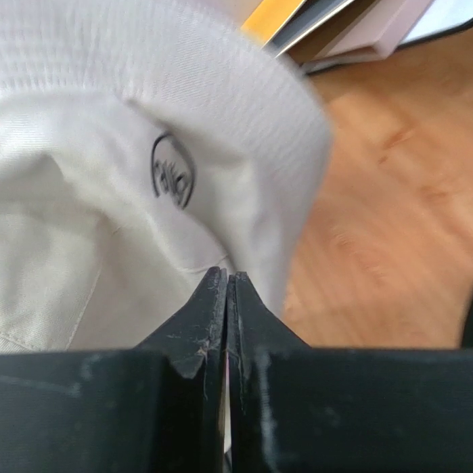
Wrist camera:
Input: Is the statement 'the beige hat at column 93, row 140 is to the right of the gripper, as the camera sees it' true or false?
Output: false
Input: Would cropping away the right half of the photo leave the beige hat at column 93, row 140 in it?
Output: yes
